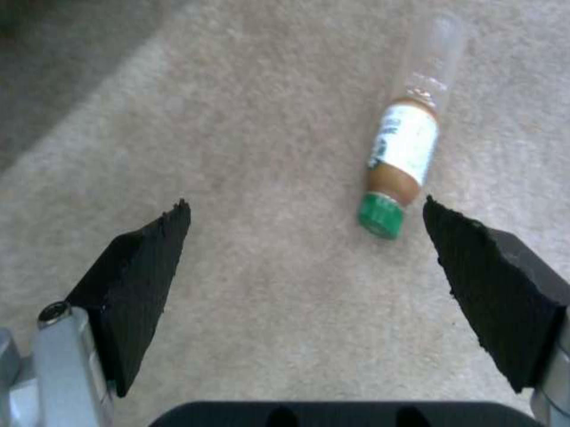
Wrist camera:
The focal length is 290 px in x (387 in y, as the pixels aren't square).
> Distance of the small bottle at pixel x=404, y=149 from the lens, in cm? Format: JSON
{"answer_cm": 25.8}
> Tell me the distance from the viewpoint to point x=266, y=124. In cm, please. Format: JSON
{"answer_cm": 33.4}
> Depth estimate for point x=353, y=24, please. In cm, please. Format: JSON
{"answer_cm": 33.5}
